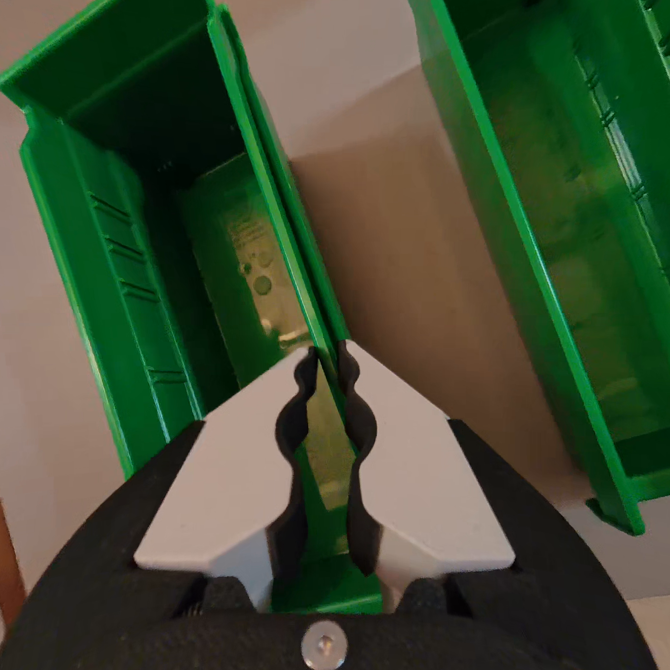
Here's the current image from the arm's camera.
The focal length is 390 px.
Tell me the distance from the camera to the spot at pixel x=219, y=181. -> ~11 inches.
How far off is the spot at pixel x=159, y=221 from whoever took this picture? -> ~10 inches.
From the camera, how far is the spot at pixel x=147, y=509? -> ~3 inches.
How far back from the lens is the spot at pixel x=385, y=116? -> ~11 inches.
I'm trying to figure out if the spot at pixel x=468, y=201 or the spot at pixel x=39, y=525 is closer to the camera. Which? -> The spot at pixel x=468, y=201.
So how far is the spot at pixel x=468, y=201 from the spot at pixel x=440, y=59? -> ~3 inches.
